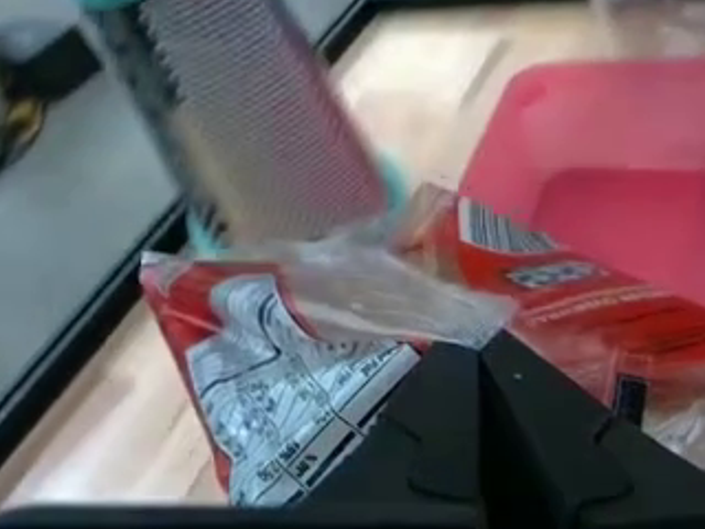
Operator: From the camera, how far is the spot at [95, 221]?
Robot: It's roughly 238.7 cm from the lens.
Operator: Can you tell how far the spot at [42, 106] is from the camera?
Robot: Its depth is about 323.4 cm.
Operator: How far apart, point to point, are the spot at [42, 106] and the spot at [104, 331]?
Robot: My estimate is 311.9 cm.
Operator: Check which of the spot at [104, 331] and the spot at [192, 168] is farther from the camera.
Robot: The spot at [104, 331] is the farther one.
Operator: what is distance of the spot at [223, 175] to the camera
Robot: About 35.3 cm from the camera.
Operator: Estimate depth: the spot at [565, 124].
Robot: Somewhere near 38.8 cm.
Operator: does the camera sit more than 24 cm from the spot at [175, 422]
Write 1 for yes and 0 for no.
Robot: 1
